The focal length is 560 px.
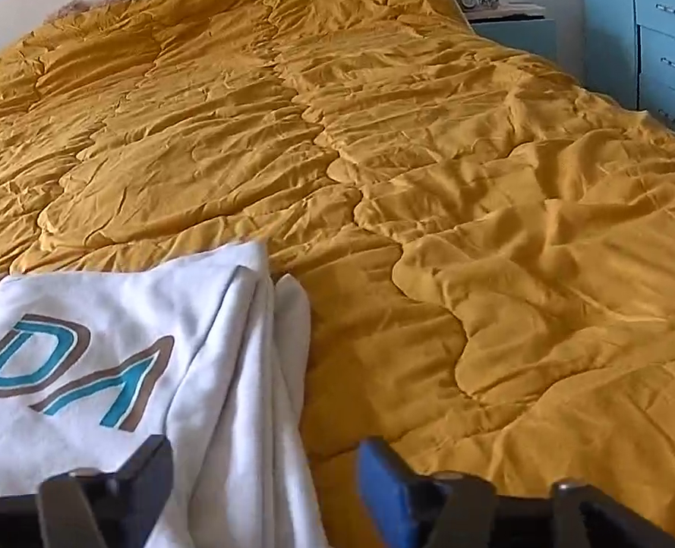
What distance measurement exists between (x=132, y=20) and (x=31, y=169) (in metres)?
0.92

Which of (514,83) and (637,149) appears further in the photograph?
(514,83)

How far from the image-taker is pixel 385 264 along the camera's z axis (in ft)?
1.29

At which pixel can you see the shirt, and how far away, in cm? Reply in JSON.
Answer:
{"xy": [138, 364], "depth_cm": 29.4}

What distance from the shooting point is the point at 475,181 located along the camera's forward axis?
19.68 inches

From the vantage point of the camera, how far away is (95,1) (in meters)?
1.73

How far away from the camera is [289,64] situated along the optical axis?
44.71 inches

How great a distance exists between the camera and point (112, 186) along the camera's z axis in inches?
24.39

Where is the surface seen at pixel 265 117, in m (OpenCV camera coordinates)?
(-0.096, -0.217, 0.764)

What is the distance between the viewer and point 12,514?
2.99 inches

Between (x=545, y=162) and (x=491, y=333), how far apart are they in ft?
0.85

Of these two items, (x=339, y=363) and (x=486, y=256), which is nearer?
(x=339, y=363)

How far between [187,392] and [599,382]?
191 millimetres

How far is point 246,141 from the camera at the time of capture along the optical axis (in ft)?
2.25

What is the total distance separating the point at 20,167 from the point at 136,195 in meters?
0.37

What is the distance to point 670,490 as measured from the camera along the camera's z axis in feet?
0.58

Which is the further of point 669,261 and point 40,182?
point 40,182

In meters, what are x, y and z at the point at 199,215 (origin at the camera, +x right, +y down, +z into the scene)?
(-0.129, -0.056, 0.525)
